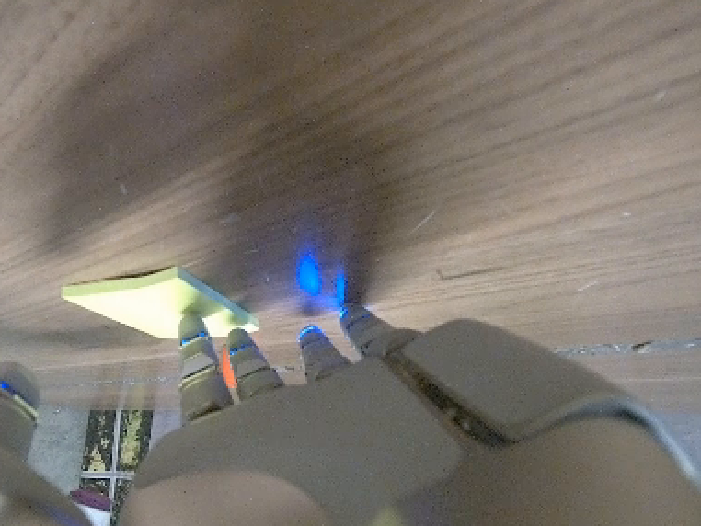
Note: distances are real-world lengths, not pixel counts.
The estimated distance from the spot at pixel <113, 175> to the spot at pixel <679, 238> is 18cm.
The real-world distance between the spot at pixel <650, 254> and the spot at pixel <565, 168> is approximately 7cm.
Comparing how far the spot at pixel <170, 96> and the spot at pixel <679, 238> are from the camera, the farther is the spot at pixel <679, 238>.
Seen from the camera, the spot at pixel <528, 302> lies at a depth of 20cm.
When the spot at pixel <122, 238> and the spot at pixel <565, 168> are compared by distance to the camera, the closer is the spot at pixel <565, 168>.
